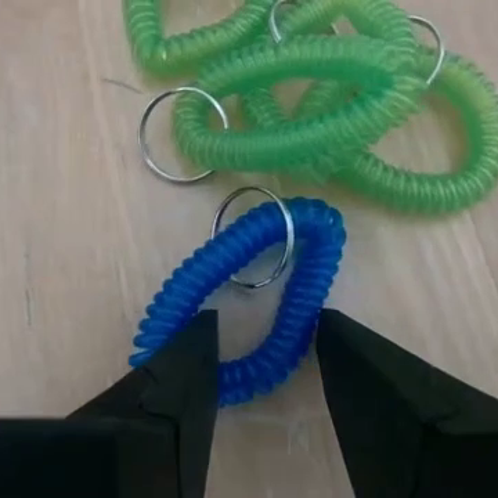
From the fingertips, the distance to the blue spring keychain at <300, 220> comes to 1.1 in.
